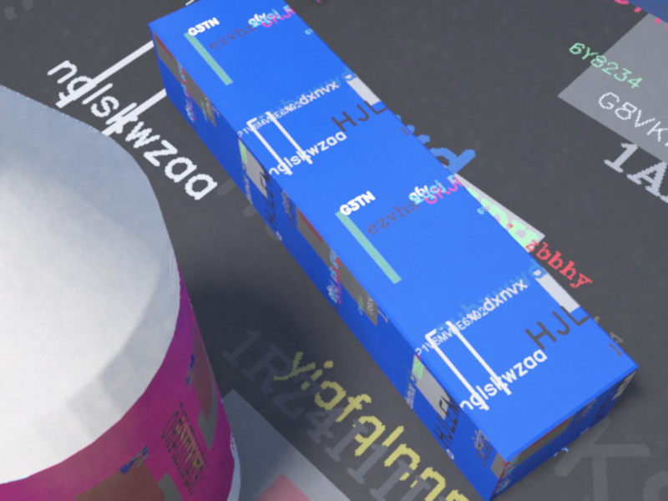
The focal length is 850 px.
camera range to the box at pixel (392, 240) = 235 millimetres
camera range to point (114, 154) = 140 millimetres
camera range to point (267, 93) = 266 millimetres
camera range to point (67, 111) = 311 millimetres
